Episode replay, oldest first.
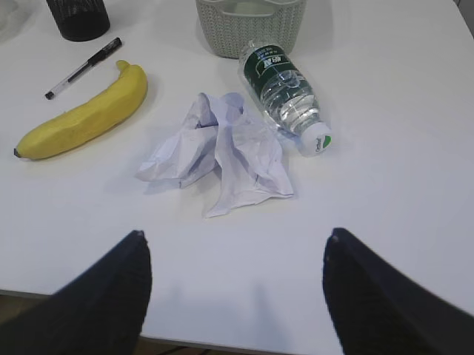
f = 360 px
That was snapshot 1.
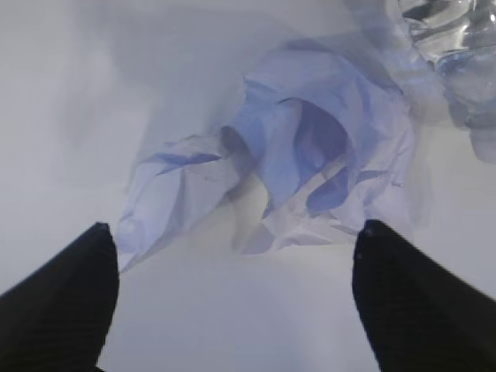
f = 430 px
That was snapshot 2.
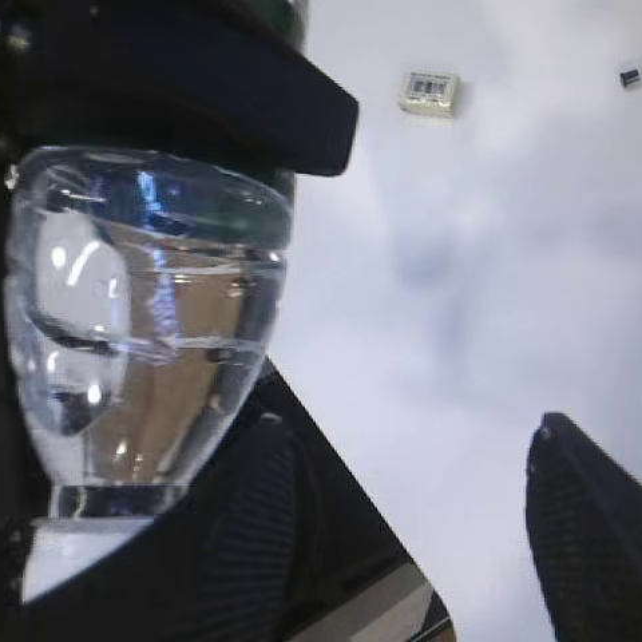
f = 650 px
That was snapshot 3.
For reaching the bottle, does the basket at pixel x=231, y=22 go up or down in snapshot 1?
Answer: Down.
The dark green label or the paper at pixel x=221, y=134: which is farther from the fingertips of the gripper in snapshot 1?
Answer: The dark green label.
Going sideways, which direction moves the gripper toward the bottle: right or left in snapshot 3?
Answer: Left.
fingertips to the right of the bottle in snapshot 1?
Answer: No.
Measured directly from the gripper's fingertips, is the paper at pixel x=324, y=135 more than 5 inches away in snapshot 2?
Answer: No.
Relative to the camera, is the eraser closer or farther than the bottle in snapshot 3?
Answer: Farther.
